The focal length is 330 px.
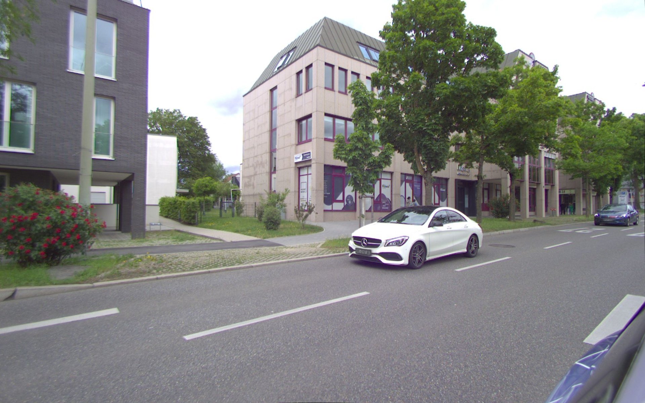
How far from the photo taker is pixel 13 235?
6091mm

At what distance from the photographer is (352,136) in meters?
12.5

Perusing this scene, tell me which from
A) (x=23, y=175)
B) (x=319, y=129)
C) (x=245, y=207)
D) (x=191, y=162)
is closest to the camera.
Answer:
(x=23, y=175)

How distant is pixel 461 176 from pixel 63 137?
96.5ft

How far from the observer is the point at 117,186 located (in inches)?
810

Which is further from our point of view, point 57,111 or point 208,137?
point 208,137

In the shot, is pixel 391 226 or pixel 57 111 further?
pixel 57 111

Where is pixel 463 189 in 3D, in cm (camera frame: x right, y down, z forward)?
(1446, -75, 3328)

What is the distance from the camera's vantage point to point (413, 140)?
723 inches

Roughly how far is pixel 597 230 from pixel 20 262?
2337 cm

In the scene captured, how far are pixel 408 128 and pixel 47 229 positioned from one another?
1438 centimetres

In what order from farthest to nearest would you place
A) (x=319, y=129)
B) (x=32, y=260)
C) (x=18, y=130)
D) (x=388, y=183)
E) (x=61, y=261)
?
1. (x=388, y=183)
2. (x=319, y=129)
3. (x=18, y=130)
4. (x=61, y=261)
5. (x=32, y=260)

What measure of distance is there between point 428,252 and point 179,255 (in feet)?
21.6

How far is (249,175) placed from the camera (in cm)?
2976

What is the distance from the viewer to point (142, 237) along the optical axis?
1525 cm

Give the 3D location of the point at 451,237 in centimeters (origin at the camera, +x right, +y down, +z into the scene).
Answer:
(342, 99, 856)

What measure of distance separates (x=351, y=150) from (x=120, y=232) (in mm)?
14589

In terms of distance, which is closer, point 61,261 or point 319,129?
point 61,261

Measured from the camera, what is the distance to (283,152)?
81.8 ft

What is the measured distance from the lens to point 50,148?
1355 cm

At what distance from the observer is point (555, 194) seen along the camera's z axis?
3642 cm

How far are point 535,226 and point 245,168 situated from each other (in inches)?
894

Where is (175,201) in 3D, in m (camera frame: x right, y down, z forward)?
(-12.30, 0.32, 28.71)
